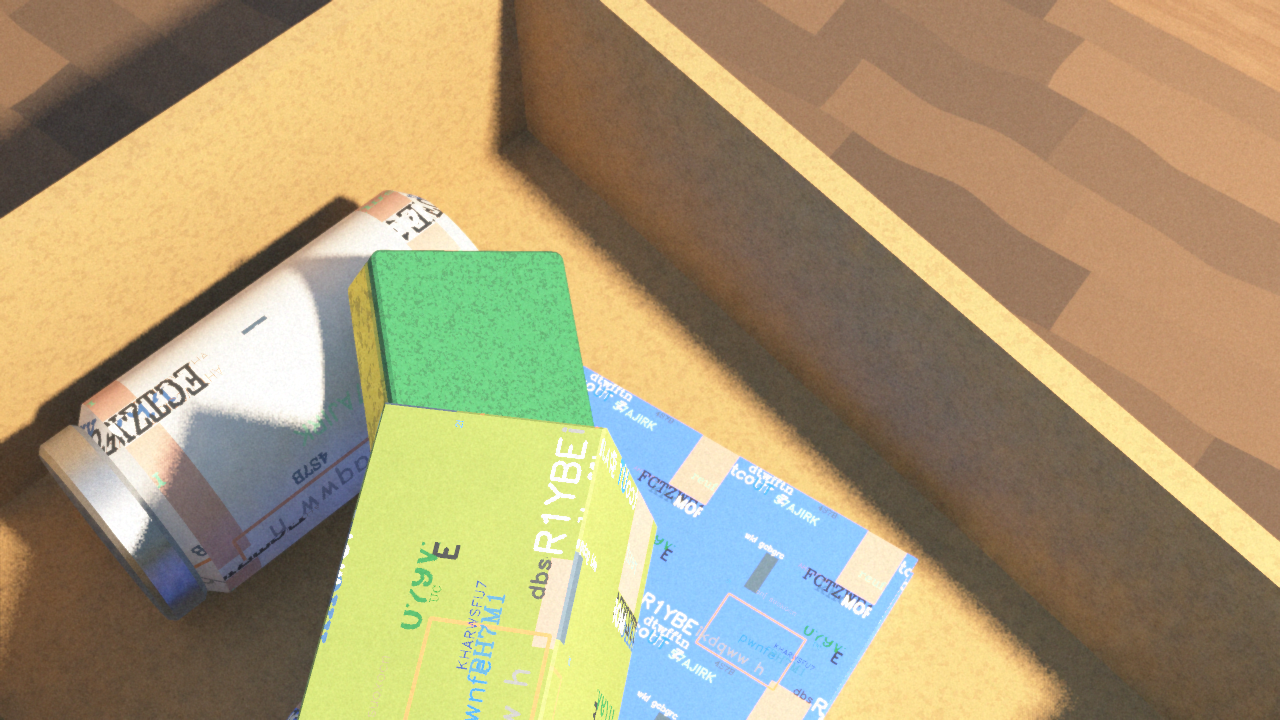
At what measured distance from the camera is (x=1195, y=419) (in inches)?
24.72

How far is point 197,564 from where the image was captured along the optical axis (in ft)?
1.799

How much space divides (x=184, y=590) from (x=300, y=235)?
0.464 feet

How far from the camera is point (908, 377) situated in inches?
22.18

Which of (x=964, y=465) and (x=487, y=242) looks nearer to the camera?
(x=964, y=465)

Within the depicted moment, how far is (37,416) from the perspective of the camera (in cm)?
59.1

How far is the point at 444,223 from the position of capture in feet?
1.897

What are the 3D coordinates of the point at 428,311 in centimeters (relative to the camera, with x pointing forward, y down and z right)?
(53.1, -1.5, -6.4)

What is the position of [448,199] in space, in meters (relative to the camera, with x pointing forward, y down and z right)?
(0.672, -0.061, -0.073)

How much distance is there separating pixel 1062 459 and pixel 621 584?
143mm

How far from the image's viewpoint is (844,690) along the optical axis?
0.577 meters

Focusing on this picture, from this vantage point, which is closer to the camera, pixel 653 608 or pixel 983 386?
pixel 983 386

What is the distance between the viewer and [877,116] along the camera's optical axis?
2.275 ft

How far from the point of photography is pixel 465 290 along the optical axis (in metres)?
0.539

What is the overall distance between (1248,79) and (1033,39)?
8.5 centimetres

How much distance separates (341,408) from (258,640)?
0.090 meters
